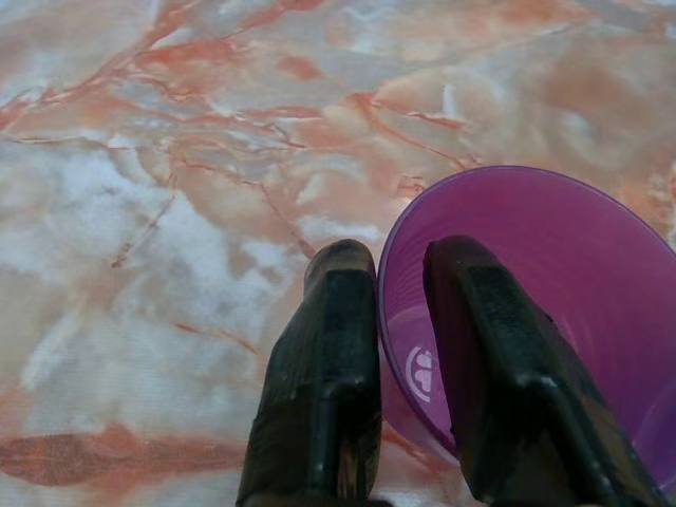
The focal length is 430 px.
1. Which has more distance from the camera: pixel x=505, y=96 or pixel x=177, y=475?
pixel x=505, y=96
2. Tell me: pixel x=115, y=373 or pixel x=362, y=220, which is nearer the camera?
pixel x=115, y=373
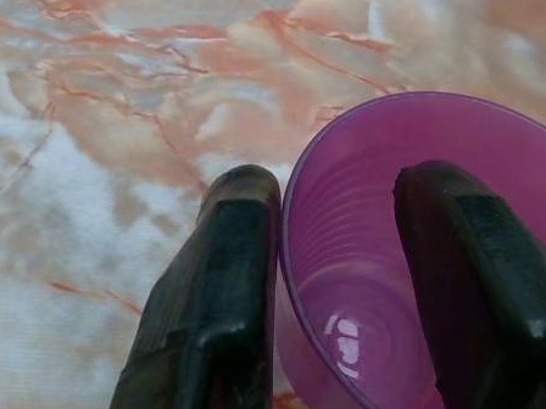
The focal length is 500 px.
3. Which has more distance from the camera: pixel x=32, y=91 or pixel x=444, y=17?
pixel x=444, y=17
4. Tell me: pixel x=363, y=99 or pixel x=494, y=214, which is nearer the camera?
pixel x=494, y=214
